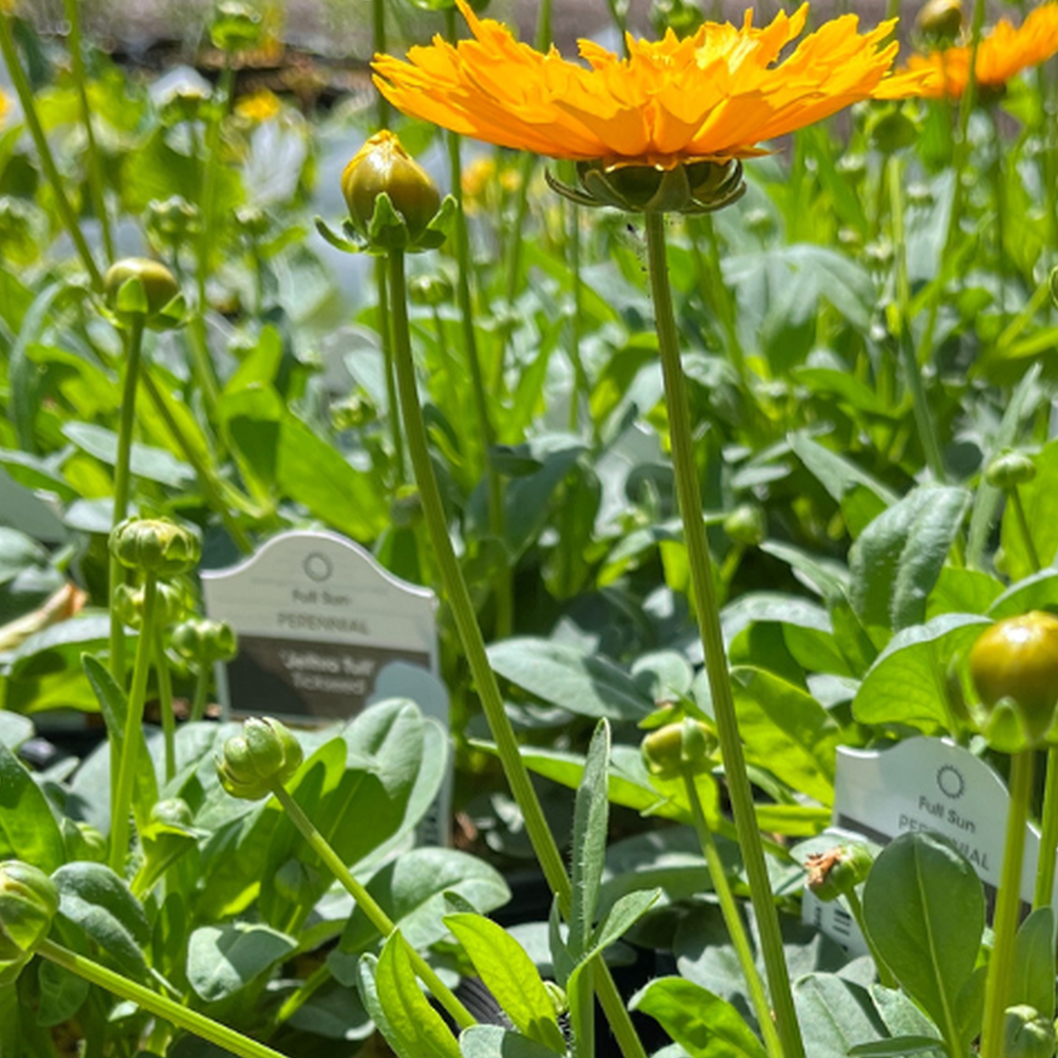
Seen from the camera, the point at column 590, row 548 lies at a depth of 31.2 inches.
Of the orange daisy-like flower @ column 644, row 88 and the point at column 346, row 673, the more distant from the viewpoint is the point at column 346, row 673.
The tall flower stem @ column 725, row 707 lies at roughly 17.7 inches from the camera.
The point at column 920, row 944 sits 20.8 inches from the camera.
